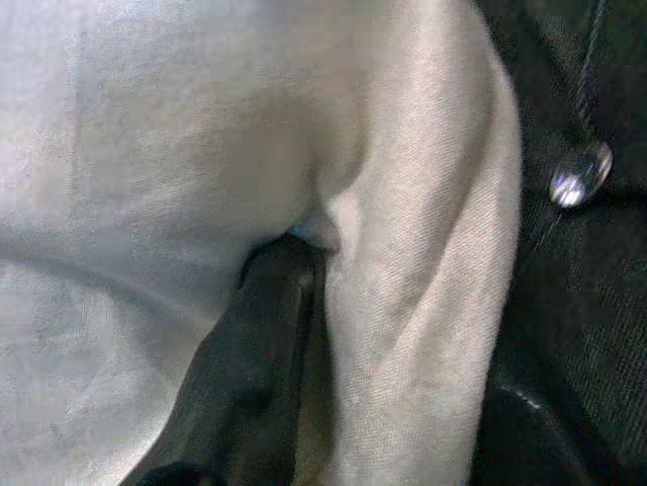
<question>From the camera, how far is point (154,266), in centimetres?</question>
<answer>About 7.1 centimetres</answer>
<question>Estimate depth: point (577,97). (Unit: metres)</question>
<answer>About 0.070 metres</answer>
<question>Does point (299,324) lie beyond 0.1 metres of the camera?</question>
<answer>No</answer>
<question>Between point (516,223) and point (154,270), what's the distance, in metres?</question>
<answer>About 0.060 metres</answer>
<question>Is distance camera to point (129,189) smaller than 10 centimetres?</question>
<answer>Yes</answer>
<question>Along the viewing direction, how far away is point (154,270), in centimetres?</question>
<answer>About 7.2 centimetres</answer>
